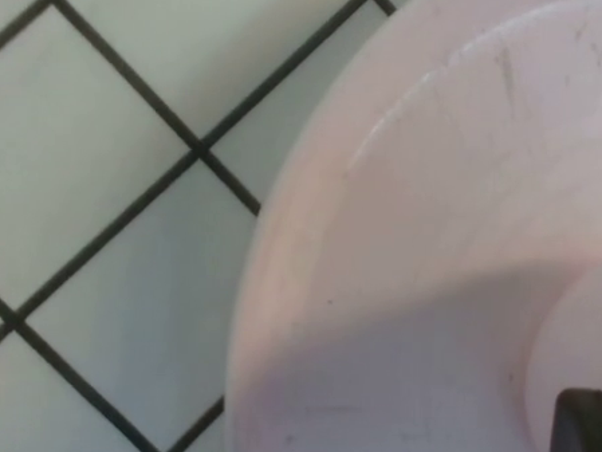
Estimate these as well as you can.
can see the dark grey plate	No
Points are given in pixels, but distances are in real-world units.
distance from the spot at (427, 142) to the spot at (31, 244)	0.083m
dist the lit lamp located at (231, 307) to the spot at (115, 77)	Not found
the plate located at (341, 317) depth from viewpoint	0.164m
